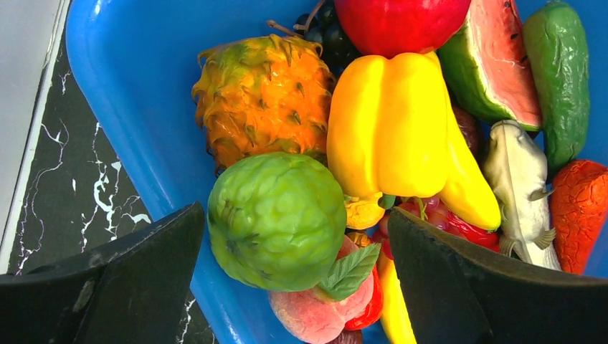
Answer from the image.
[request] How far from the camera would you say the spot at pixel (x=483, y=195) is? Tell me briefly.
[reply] Estimated at 0.223 m.
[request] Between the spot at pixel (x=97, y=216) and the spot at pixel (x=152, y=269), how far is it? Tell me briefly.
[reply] Looks like 0.213 m.
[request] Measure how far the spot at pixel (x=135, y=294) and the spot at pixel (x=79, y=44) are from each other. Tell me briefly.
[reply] Somewhere around 0.119 m.
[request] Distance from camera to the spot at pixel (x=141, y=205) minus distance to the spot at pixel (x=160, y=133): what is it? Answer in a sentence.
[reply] The spot at pixel (x=141, y=205) is farther by 0.107 m.
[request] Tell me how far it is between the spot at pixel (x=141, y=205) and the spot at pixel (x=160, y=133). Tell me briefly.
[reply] Looks like 0.135 m.
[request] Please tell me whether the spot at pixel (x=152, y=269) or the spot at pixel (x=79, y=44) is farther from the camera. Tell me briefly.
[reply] the spot at pixel (x=79, y=44)
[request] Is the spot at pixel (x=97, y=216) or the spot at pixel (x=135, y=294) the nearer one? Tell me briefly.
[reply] The spot at pixel (x=135, y=294), by the look of it.
